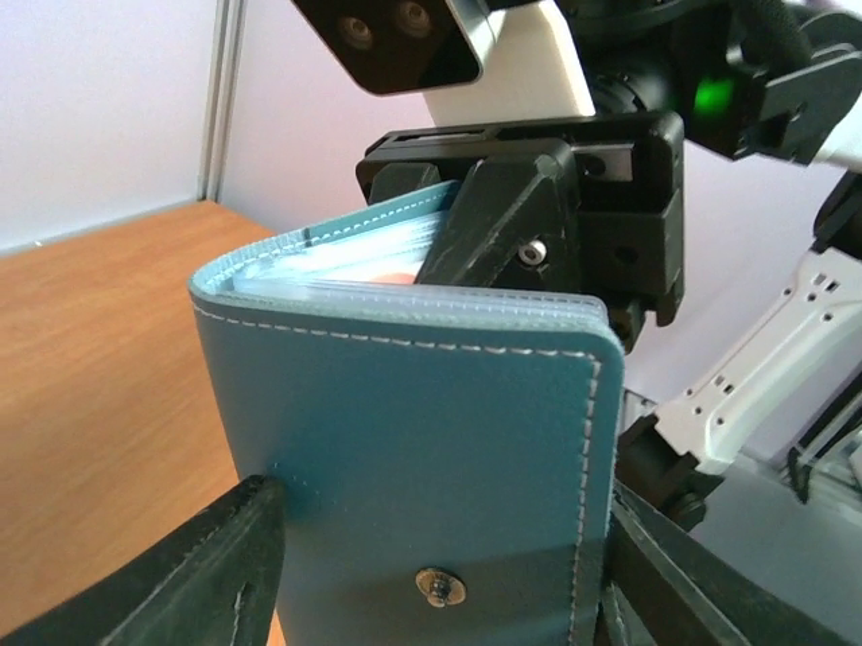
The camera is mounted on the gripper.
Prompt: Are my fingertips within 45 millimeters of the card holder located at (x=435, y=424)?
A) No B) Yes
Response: B)

